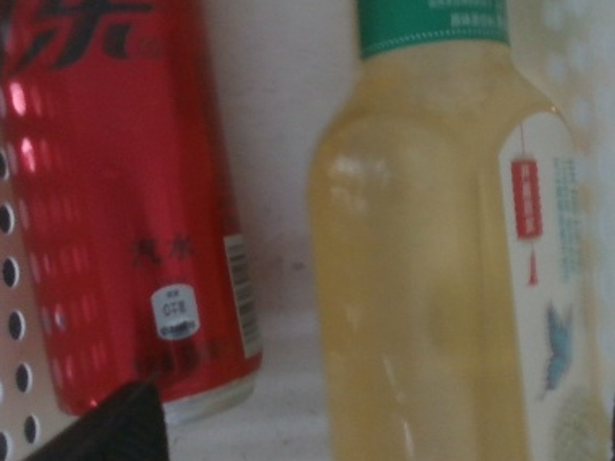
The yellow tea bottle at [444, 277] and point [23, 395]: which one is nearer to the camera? Closer: the yellow tea bottle at [444, 277]
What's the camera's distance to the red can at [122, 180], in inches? It's roughly 7.0 inches from the lens.
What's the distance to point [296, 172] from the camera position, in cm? Looks like 21.1 centimetres.
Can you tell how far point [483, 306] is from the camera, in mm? Maybe 158 millimetres.
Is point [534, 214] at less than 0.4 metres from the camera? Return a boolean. True
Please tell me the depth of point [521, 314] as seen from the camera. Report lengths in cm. Roughly 16.0 centimetres.
